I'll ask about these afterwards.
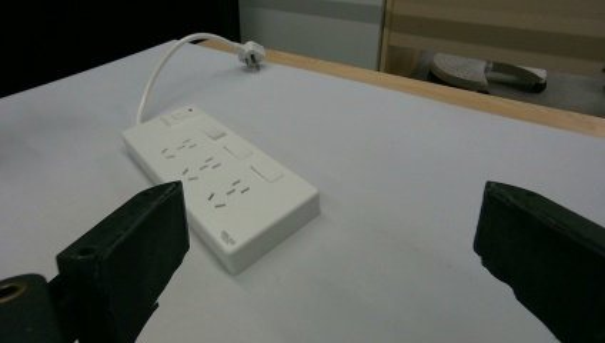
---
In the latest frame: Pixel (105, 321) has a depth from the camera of 6.0 cm.
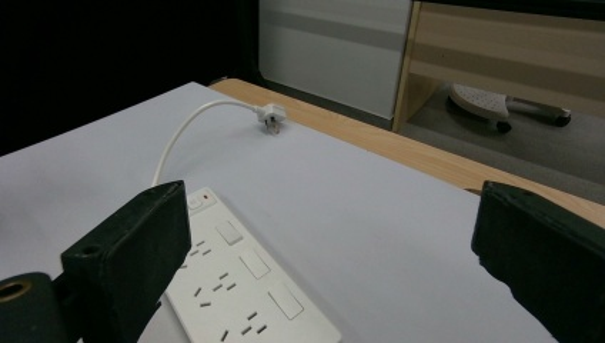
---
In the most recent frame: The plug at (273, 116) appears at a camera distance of 46.0 cm.
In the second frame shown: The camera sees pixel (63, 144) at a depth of 46.2 cm.
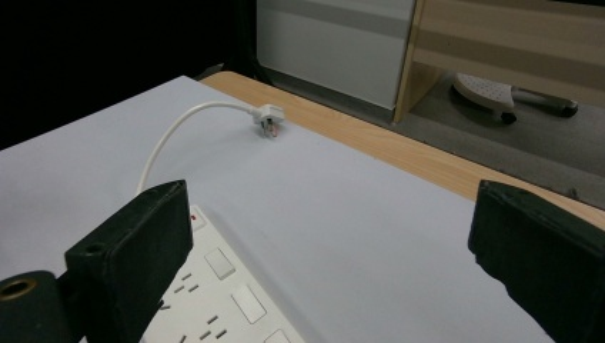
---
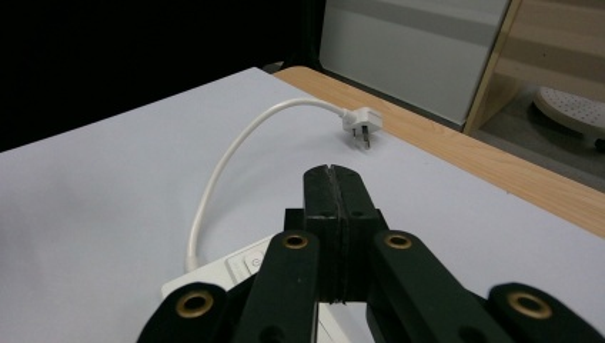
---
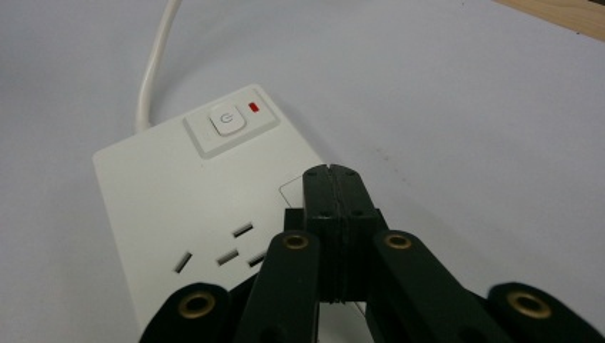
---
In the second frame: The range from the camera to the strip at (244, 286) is 24.8 cm.
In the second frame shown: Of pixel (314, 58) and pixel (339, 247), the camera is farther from pixel (314, 58).
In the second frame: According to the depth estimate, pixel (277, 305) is 23.6 cm from the camera.
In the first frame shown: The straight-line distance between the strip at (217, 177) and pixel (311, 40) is 153.4 cm.
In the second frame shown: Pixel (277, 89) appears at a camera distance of 189.2 cm.
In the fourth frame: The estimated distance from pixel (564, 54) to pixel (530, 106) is 67.6 cm.
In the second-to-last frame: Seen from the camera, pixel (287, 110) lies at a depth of 41.0 cm.
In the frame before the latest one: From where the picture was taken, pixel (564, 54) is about 103.5 cm away.
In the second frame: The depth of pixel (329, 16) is 148.0 cm.
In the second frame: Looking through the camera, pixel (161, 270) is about 7.6 cm away.
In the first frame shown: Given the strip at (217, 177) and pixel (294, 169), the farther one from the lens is pixel (294, 169).
